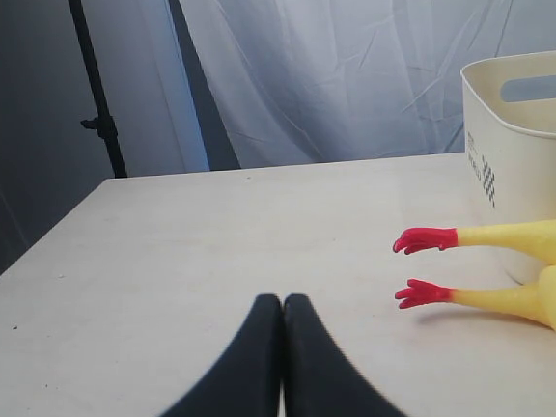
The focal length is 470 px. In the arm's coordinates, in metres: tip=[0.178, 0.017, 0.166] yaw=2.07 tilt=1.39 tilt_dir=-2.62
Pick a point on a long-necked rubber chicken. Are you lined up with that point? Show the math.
Long-necked rubber chicken: pixel (555, 301)
Spot straight below the gripper: below the image
Offset right in the image: about 0.164 m
Offset up in the image: about 0.153 m
Image right, in the arm's axes = (cos(yaw), sin(yaw)) = (cos(2.07), sin(2.07)) = (-0.479, 0.878)
Image up, in the arm's axes = (-sin(yaw), cos(yaw)) = (-0.878, -0.479)
Move = offset right * image right + offset up * image up = 0.164 * (-0.479, 0.878) + 0.153 * (-0.878, -0.479) = (-0.213, 0.071) m
New position = tip + move = (0.178, 0.017) + (-0.213, 0.071) = (-0.035, 0.088) m
Length of the move = sqrt((-0.213)^2 + 0.071^2) = 0.225 m
Lined up (within 0.02 m)? 0.225 >= 0.02, so no
